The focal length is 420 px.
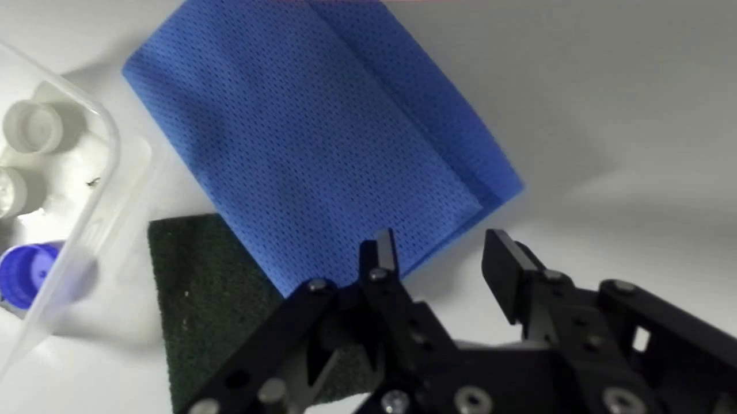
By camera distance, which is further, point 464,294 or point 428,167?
point 464,294

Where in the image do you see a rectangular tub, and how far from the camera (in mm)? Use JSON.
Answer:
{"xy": [114, 144], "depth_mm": 239}

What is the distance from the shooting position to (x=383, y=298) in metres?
0.113

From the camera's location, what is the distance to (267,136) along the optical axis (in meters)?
0.231

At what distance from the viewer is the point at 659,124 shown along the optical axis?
0.237 metres

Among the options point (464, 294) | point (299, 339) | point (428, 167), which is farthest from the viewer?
point (464, 294)

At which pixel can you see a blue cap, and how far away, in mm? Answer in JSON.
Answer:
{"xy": [28, 272], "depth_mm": 241}

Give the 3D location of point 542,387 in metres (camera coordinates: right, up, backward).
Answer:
(0.035, -0.037, -0.087)

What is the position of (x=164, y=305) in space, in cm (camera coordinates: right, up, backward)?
(-12.0, -5.6, -24.6)

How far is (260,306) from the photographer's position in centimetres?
24.5

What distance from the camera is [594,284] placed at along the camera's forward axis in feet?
0.799

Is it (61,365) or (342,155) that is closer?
(342,155)

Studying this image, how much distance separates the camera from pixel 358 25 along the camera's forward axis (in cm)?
22.8

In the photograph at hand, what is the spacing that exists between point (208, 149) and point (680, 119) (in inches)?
10.33

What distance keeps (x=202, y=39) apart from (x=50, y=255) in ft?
0.489

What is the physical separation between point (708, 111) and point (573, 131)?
0.074 meters

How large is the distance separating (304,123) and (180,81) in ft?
0.244

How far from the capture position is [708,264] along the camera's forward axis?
0.786ft

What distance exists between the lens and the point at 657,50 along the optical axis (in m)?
0.235
